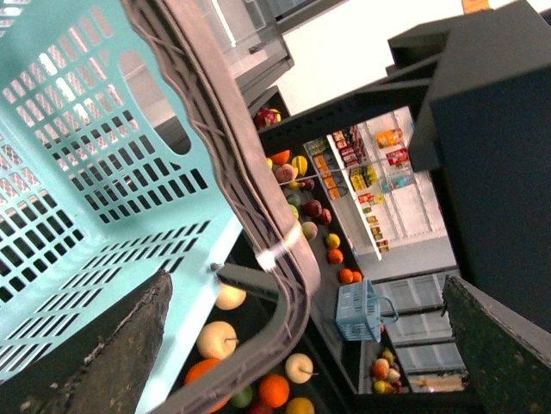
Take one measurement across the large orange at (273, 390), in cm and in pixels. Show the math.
Actual size ≈ 7.6 cm
Endpoints: (260, 386), (288, 395)
Size in pixels = √((288 - 260)² + (395 - 386)²) = 29 px
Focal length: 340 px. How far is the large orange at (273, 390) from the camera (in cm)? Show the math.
Distance = focal length · actual size / size in pixels = 340 · 7.6 / 29 = 89.1 cm
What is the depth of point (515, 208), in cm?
31.9
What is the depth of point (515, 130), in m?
0.29
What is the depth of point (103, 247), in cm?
39.0
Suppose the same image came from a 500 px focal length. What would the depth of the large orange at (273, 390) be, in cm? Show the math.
Distance = focal length · actual size / size in pixels = 500 · 7.6 / 29 = 131.0 cm
